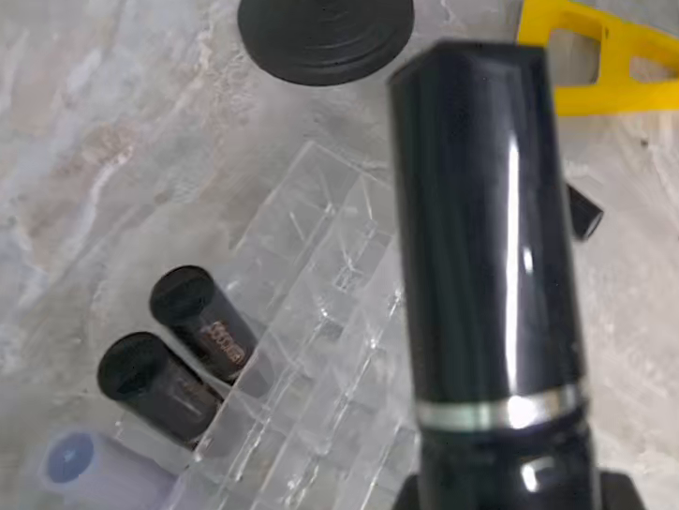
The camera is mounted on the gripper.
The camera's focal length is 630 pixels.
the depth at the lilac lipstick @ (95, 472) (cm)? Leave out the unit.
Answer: 21.3
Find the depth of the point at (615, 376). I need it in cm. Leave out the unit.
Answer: 29.0
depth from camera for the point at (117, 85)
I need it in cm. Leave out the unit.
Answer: 42.0
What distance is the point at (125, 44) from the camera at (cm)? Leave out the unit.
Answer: 43.4
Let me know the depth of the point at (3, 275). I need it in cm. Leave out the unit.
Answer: 37.4
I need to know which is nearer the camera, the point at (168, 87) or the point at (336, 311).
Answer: point at (336, 311)
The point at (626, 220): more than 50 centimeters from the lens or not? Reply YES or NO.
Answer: NO.
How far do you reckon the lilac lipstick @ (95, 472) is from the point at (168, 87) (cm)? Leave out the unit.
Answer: 25.3
